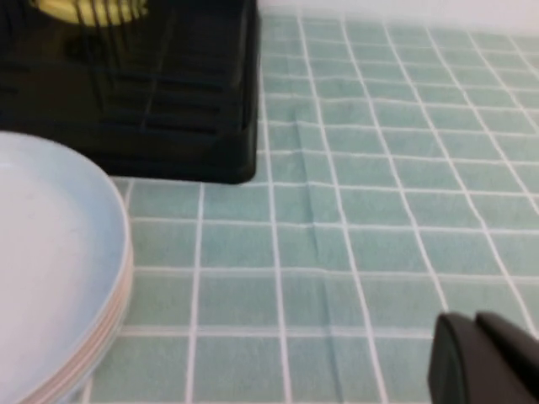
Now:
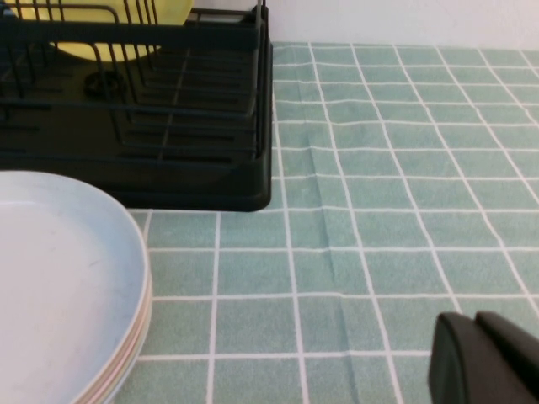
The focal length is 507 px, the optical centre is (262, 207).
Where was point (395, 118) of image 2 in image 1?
[383, 96]
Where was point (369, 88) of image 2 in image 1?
[357, 66]
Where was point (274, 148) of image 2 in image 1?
[260, 122]
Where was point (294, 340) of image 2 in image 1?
[276, 315]
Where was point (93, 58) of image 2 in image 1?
[76, 21]
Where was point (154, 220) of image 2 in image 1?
[136, 189]
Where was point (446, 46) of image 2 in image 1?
[436, 27]
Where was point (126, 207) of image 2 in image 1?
[108, 174]
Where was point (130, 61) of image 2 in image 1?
[115, 26]
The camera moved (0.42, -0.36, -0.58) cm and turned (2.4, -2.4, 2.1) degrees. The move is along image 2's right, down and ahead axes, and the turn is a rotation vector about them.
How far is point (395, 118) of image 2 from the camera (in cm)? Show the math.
In image 1: (383, 96)
Lens distortion: small
Corrected for the turn = (383, 96) rotated by (-2.4, 2.4, -2.1) degrees = (401, 112)
Disparity in x = 401 - 395 = 6 px, too small to triangulate
Estimated depth ~ 48.8 cm
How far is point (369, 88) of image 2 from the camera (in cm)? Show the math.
In image 1: (357, 66)
Lens distortion: small
Corrected for the turn = (357, 66) rotated by (-2.4, 2.4, -2.1) degrees = (373, 84)
Disparity in x = 373 - 369 = 4 px, too small to triangulate
Estimated depth ~ 53.1 cm
